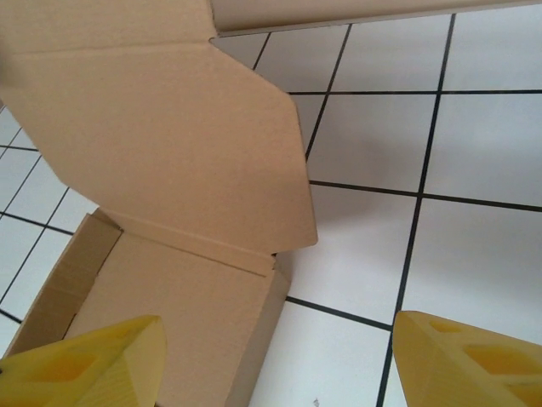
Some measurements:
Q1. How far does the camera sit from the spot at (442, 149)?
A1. ~26.3 cm

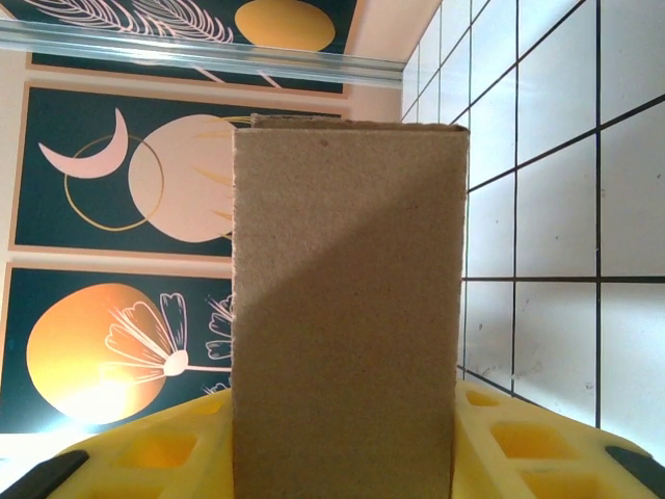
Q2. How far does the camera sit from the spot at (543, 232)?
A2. ~32.6 cm

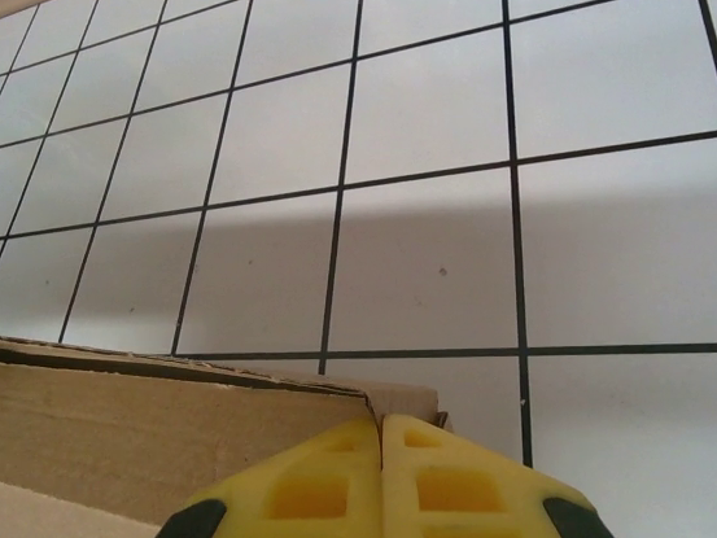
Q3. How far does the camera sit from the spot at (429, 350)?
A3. ~24.6 cm

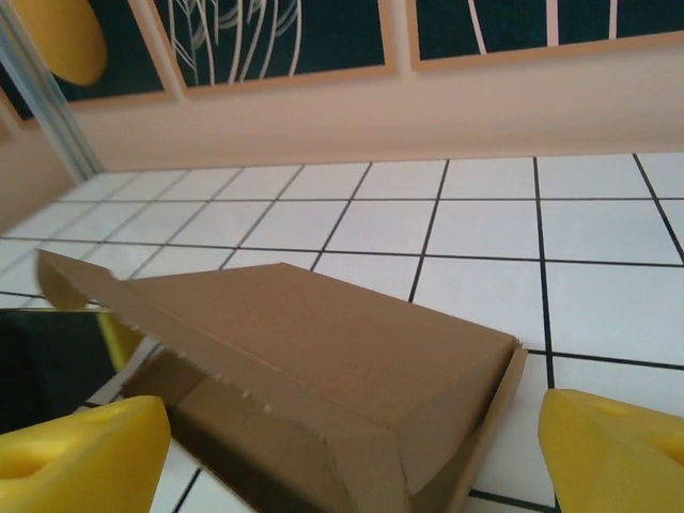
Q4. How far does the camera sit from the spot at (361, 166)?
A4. ~56.0 cm

